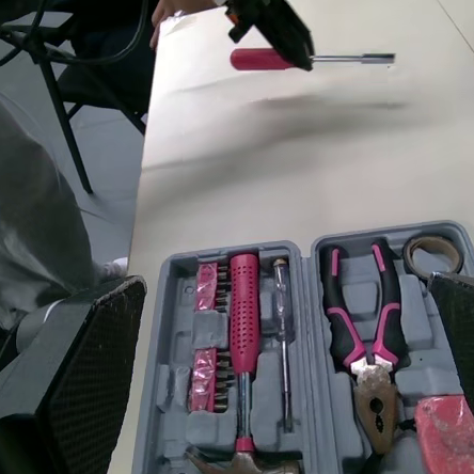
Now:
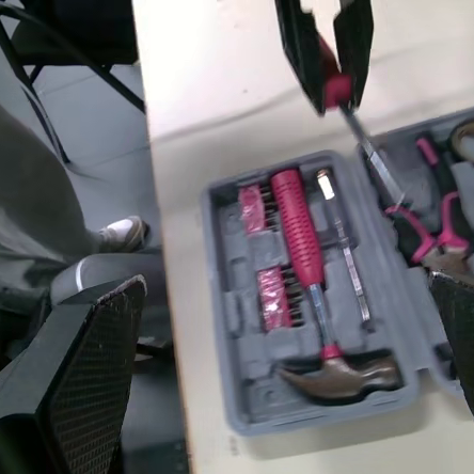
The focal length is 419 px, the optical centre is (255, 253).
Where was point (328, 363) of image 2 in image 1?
[238, 456]
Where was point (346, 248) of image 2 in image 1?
[283, 341]
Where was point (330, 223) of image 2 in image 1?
[274, 313]
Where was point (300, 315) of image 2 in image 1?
[225, 401]
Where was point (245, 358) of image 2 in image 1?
[164, 435]
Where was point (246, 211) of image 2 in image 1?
[200, 288]
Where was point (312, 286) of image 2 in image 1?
[242, 374]
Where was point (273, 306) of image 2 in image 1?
[201, 388]
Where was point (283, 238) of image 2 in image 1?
[227, 320]
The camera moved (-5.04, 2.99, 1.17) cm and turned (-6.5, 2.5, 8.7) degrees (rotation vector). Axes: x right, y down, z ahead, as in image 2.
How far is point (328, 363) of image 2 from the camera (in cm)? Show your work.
Match in image 1: (238, 456)
Lens distortion: small
Corrected for the turn = (238, 456) rotated by (6.5, -2.5, -8.7) degrees = (247, 402)
Disparity in x = 247 - 328 = -81 px
Pixels from centre = 247 - 255 = -8 px
Depth = (focal length * move right - pixels from centre * move ahead) / disparity = (419 * (-5.04) - (-8) * 1.17) / (-81) = (-2111.76 - (-9.36)) / (-81) = -2102.4 / (-81) = 26.0 cm
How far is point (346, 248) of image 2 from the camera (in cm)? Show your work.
Match in image 1: (283, 341)
Lens distortion: small
Corrected for the turn = (283, 341) rotated by (6.5, -2.5, -8.7) degrees = (274, 289)
Disparity in x = 274 - 346 = -72 px
Pixels from centre = 274 - 255 = 19 px
Depth = (focal length * move right - pixels from centre * move ahead) / disparity = (419 * (-5.04) - 19 * 1.17) / (-72) = (-2111.76 - 22.23) / (-72) = -2133.99 / (-72) = 29.6 cm
